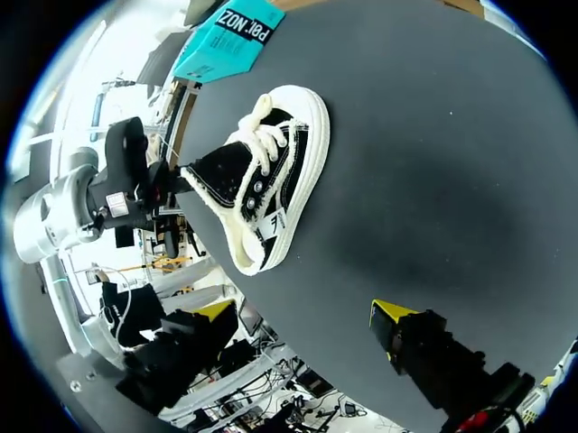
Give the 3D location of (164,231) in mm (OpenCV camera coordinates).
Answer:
(-1541, 16, 1747)

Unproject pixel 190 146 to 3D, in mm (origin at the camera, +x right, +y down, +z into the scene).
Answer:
(-374, -281, 516)

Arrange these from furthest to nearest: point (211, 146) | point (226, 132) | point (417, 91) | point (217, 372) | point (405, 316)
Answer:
point (217, 372)
point (211, 146)
point (226, 132)
point (417, 91)
point (405, 316)

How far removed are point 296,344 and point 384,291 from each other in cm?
18.4

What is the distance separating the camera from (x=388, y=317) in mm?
79

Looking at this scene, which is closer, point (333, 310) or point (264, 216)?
point (264, 216)

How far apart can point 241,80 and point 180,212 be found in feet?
4.324

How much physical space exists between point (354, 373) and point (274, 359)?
2.981 ft

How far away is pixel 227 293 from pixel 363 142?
1925 millimetres

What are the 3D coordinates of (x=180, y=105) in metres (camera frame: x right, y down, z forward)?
(-0.833, -0.861, 0.894)

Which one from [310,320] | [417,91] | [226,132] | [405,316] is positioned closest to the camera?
[405,316]

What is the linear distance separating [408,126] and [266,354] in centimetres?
118.5

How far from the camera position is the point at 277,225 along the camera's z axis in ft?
0.714

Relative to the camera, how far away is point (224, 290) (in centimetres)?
176.3

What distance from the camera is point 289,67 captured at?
0.247 metres

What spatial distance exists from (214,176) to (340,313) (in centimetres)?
22.2

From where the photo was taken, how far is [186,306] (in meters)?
1.354

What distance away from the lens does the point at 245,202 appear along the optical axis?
7.01 inches

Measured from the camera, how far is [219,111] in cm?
39.1

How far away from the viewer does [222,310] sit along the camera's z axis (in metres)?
0.088

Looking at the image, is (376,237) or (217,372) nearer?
(376,237)

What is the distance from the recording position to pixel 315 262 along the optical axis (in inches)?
9.77
